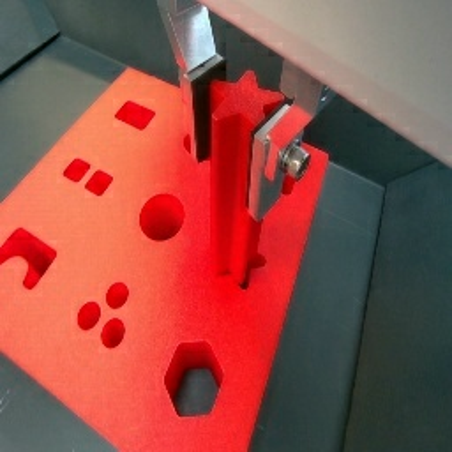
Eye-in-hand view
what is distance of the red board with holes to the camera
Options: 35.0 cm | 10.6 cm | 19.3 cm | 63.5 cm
19.3 cm
